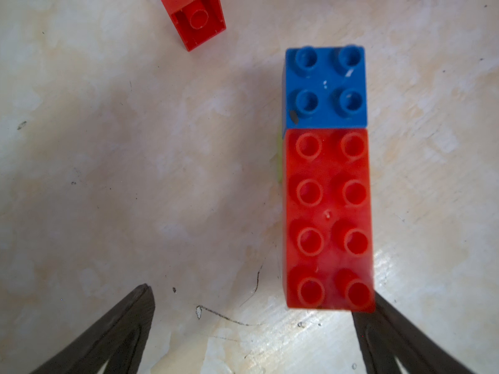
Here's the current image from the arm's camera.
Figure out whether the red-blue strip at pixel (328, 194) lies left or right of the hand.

Right for the red-blue strip at pixel (328, 194).

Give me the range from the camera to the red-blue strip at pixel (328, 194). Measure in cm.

7.8 cm from the camera.

